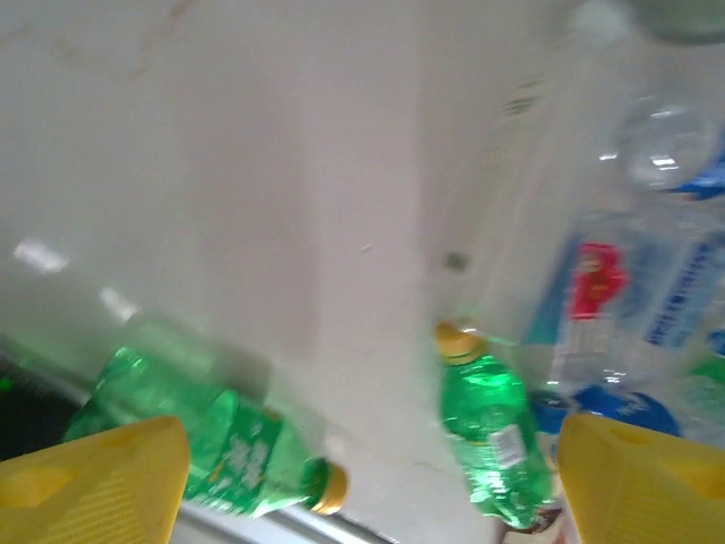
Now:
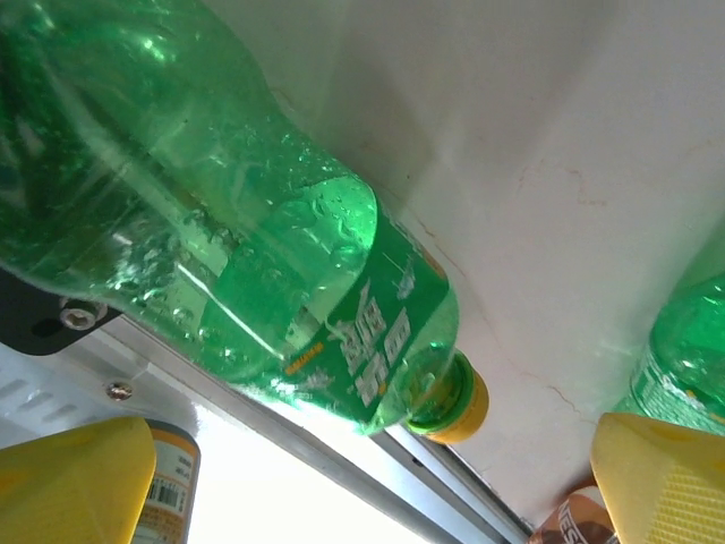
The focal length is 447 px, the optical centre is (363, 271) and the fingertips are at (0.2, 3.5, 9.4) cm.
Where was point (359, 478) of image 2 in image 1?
out of view
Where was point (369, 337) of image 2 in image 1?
[242, 456]
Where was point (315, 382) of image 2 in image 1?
[222, 484]
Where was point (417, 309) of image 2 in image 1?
[267, 437]
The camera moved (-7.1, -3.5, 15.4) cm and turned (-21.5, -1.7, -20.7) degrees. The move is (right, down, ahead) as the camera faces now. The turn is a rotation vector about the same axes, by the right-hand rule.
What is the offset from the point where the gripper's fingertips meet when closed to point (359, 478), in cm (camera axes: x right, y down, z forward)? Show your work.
Match in image 1: out of view, so can't triangulate
Estimated depth ≈ 25.8 cm
Right of the camera ≈ -0.2 cm
Down from the camera ≈ 12.1 cm
Offset = (right, down, depth) - fingertips = (-0.2, 12.1, 25.8) - (0.2, 3.5, 9.4) = (-0.4, 8.6, 16.4) cm
Between the fingers? no
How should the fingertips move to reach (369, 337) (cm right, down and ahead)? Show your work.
Match in image 1: (242, 456)
Lens distortion: small
Corrected for the turn = (242, 456) rotated by (21.5, 1.7, 20.7) degrees = (238, 234)
Shift in x = 238 - 369 = -131 px
Pixels from centre = 238 - 363 = -125 px
Depth = (focal length · move right - pixels from centre · move ahead) / shift = (447 · (-7.1) - (-125) · 15.4) / (-131) = (-3173.7 - (-1925)) / (-131) = -1248.7 / (-131) = 9.5 cm
Right of the camera = (x - centre x) · depth / focal length = (369 - 363) · 9.5 / 447 = 0.1 cm
Down from the camera = (y - centre y) · depth / focal length = (337 - 271) · 9.5 / 447 = 1.4 cm
Offset = (right, down, depth) - fingertips = (0.1, 1.4, 9.5) - (0.2, 3.5, 9.4) = (-0.1, -2.1, 0.1) cm
Between the fingers? maybe
